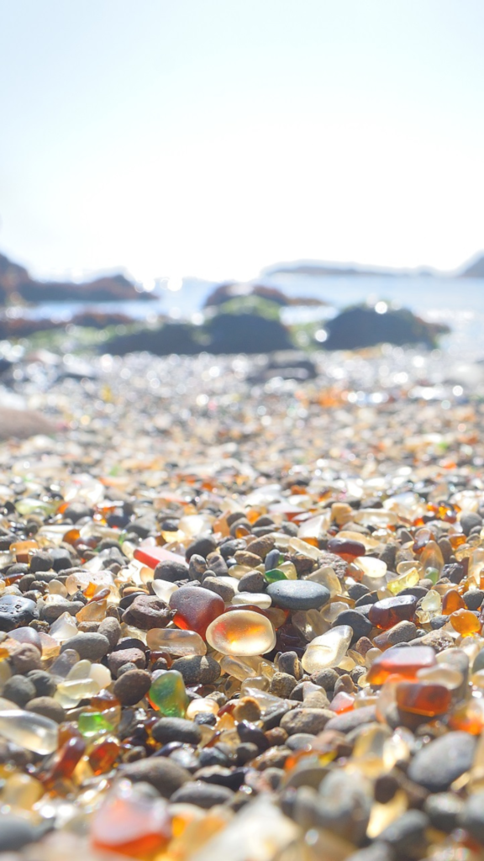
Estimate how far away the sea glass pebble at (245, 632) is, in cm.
36.5
